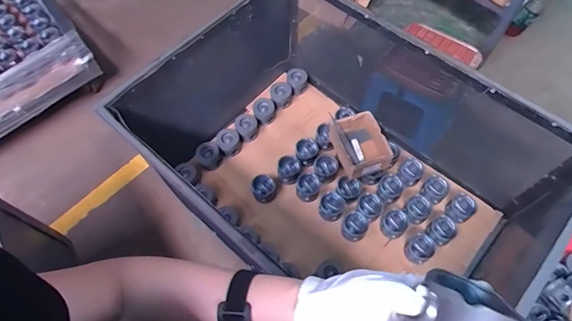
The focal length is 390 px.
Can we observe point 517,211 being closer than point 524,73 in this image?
Yes

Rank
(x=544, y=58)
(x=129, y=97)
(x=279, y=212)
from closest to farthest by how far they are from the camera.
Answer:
(x=129, y=97)
(x=279, y=212)
(x=544, y=58)

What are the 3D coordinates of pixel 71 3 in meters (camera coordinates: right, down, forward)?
(-1.122, -0.822, 2.016)

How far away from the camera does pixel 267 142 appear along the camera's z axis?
58.46 inches

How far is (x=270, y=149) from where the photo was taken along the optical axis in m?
1.471

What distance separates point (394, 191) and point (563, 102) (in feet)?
4.095

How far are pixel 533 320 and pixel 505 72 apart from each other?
1.343 meters

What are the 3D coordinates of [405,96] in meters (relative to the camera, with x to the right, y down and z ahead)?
(0.437, -0.235, 1.410)

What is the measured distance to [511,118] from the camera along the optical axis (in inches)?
53.06

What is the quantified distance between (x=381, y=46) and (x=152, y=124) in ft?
3.650

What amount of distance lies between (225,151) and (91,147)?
78.2 cm

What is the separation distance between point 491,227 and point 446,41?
2.240 feet

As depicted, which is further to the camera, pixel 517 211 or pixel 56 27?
pixel 56 27

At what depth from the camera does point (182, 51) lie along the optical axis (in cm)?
113.7

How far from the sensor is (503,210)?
135.0cm

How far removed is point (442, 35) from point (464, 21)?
0.835 metres

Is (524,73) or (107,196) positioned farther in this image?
(524,73)

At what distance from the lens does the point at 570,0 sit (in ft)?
6.740

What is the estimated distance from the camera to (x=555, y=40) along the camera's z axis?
204.1cm

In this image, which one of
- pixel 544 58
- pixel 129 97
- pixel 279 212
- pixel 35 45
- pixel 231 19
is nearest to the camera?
pixel 129 97

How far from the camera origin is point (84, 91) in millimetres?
1819

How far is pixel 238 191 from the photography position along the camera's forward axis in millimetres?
1382

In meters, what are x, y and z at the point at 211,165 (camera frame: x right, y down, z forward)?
(-0.274, 0.017, 1.413)
